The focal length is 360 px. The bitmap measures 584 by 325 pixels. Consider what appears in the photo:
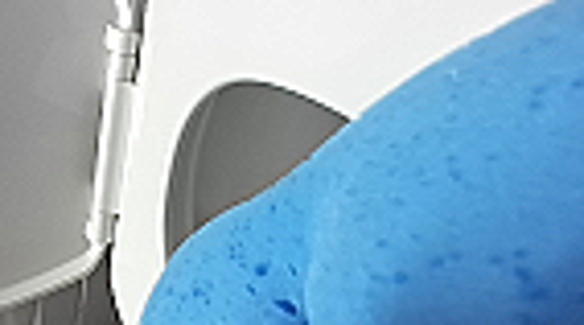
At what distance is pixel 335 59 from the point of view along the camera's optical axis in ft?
0.607

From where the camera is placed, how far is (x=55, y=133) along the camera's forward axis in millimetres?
308

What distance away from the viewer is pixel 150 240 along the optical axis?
0.320 m

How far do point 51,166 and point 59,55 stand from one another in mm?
99

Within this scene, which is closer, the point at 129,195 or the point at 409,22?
the point at 409,22

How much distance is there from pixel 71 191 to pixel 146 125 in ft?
0.350

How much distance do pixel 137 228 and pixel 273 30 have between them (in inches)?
8.87

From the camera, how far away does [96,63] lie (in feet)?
1.001

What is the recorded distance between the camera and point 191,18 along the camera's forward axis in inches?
10.07

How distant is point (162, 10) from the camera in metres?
0.277

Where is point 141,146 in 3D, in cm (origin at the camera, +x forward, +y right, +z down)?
(31.1, -13.2, -1.4)

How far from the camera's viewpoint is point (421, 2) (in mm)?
154

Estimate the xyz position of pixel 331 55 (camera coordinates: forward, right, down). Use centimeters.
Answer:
(18.6, 2.0, -5.5)

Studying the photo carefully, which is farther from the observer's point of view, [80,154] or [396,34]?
[80,154]

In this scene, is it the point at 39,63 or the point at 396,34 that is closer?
the point at 396,34

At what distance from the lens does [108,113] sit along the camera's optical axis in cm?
31.0

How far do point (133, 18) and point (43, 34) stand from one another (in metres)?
0.070
